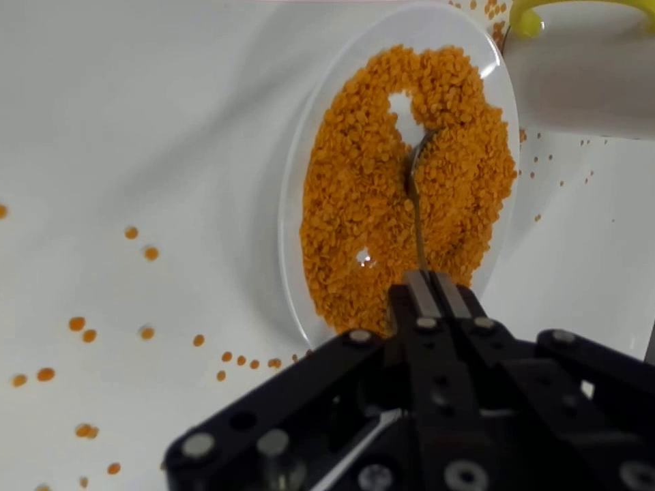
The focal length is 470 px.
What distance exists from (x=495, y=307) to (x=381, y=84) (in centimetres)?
21.8

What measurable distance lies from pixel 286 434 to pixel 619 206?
53.8cm

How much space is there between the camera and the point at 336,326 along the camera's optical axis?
0.22 meters

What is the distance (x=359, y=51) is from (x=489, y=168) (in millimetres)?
120

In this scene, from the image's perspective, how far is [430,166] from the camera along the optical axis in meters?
0.24

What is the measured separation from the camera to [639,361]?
0.11 metres

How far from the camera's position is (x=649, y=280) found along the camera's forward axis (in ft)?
2.24

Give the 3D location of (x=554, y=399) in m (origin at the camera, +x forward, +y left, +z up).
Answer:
(0.090, -0.044, -0.030)

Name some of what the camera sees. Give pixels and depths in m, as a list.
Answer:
- spoon (413, 191): 0.234 m
- white mug (595, 78): 0.246 m
- plate (291, 204): 0.185 m

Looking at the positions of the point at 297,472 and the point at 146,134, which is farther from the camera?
the point at 146,134

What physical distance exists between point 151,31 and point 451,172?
0.541 feet

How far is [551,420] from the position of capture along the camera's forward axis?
0.08m

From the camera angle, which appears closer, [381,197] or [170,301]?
[170,301]

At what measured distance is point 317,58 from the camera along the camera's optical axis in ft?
0.63

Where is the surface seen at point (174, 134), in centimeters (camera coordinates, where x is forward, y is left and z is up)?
(16.0, 5.2, 3.8)

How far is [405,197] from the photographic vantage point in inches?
9.26

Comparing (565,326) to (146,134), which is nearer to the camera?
(146,134)

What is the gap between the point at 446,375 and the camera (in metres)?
0.10
